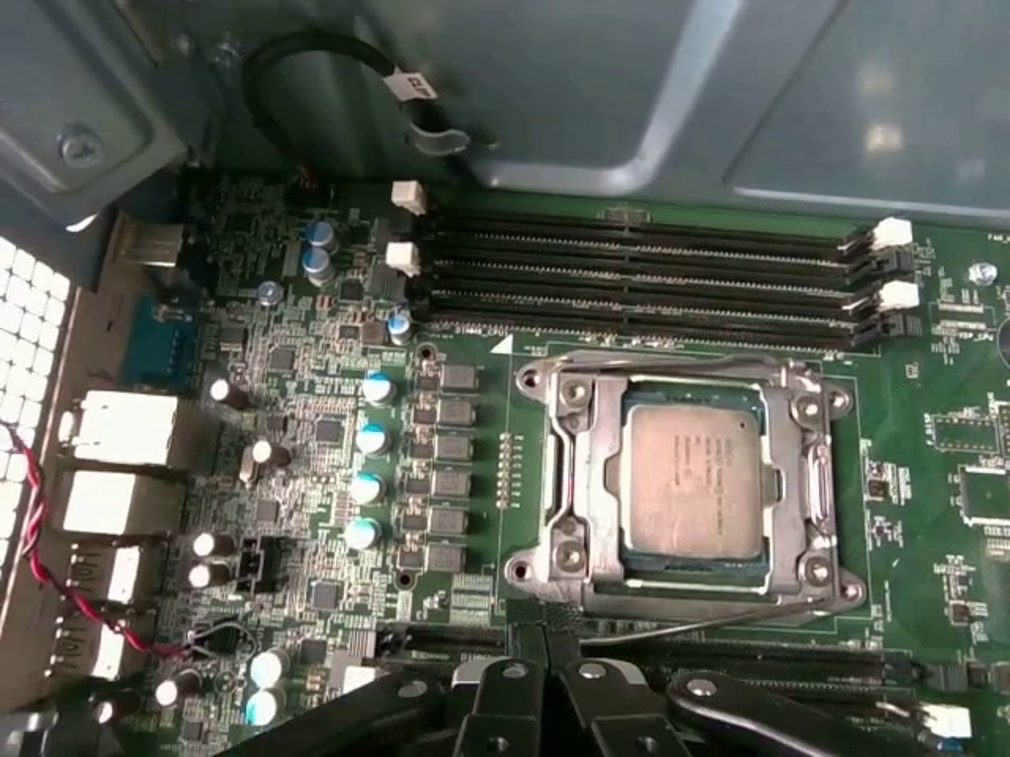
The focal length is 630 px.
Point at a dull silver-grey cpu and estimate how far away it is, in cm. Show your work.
Position in the image: (695, 491)
Edge pixels: (691, 404), (691, 557)
Apparent size = 557 - 404 = 153 px
Actual size: about 4.3 cm
Depth = focal length * actual size / apparent size = 630 * 4.3 / 153 = 17.7 cm
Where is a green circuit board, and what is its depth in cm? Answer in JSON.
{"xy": [931, 458], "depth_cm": 18.8}
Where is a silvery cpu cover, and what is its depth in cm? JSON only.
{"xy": [594, 502], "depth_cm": 17.4}
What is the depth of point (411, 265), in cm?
17.8
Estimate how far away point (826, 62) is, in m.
0.145
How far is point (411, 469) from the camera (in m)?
0.181
